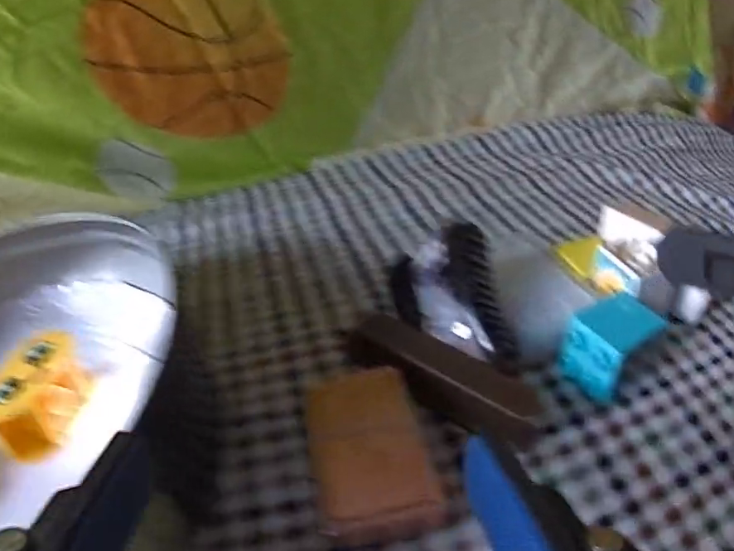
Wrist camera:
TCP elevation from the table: 6.4 centimetres
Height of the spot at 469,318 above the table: 3.2 centimetres
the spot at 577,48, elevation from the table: 9.3 centimetres
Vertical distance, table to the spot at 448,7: 13.7 centimetres
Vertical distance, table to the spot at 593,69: 7.0 centimetres
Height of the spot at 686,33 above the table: 12.3 centimetres
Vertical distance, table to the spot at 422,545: 0.0 centimetres
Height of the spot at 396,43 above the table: 10.7 centimetres
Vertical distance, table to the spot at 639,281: 3.7 centimetres
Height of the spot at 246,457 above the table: 0.0 centimetres
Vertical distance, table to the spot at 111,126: 8.8 centimetres
